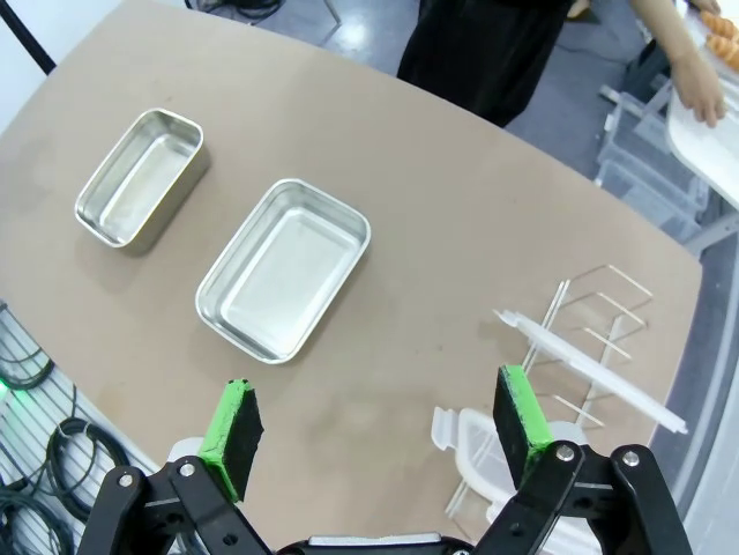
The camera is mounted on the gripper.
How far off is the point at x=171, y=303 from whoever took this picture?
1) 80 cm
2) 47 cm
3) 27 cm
2)
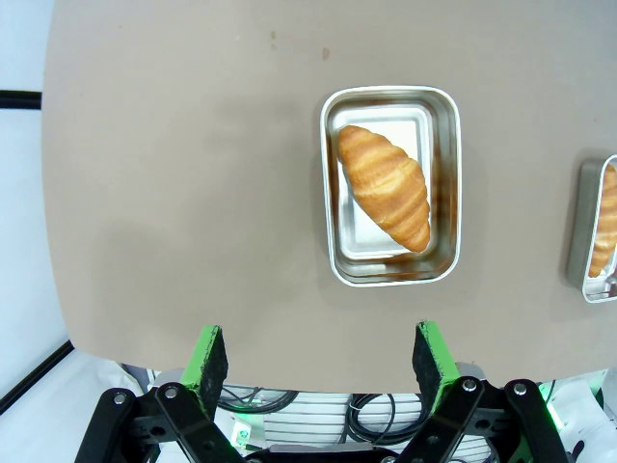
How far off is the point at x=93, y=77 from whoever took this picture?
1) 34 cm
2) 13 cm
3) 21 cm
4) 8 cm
1)
